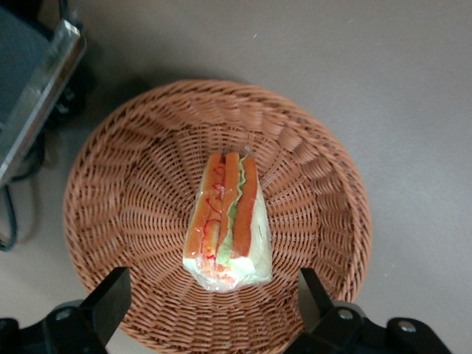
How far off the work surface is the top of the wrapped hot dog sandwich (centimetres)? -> 13.4
